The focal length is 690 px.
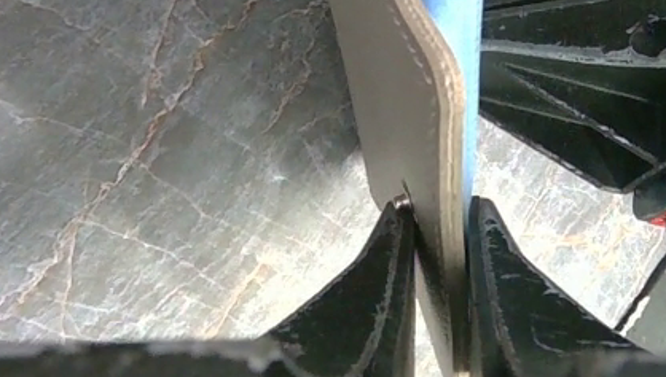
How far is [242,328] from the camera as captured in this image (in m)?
0.20

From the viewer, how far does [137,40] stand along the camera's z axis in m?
0.16

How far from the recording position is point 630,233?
1.046 feet

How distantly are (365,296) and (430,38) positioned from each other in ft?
0.12

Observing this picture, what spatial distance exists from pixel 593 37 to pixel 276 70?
0.09 meters

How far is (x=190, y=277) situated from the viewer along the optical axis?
7.35 inches

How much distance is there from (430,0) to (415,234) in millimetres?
46

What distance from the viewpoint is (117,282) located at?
0.18 metres

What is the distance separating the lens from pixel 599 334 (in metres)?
0.08

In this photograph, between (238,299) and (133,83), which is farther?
(238,299)

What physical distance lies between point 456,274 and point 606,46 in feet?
0.20

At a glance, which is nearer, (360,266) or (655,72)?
(360,266)

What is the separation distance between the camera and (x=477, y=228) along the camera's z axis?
0.388 ft

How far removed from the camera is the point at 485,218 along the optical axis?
12.4 centimetres

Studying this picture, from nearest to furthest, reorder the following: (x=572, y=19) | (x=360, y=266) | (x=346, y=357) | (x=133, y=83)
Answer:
1. (x=346, y=357)
2. (x=360, y=266)
3. (x=572, y=19)
4. (x=133, y=83)

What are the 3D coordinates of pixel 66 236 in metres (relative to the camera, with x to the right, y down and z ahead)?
(-0.058, 0.010, 0.166)

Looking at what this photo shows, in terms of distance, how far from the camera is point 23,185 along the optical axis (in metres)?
0.16

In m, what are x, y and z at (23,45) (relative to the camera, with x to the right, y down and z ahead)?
(-0.062, -0.030, 0.150)

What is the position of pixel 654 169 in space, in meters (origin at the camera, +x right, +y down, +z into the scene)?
(0.079, -0.004, 0.160)

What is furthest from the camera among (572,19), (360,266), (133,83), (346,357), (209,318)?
(209,318)

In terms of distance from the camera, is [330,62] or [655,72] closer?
[655,72]

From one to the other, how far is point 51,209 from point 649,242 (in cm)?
28.0

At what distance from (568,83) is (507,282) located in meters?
0.08
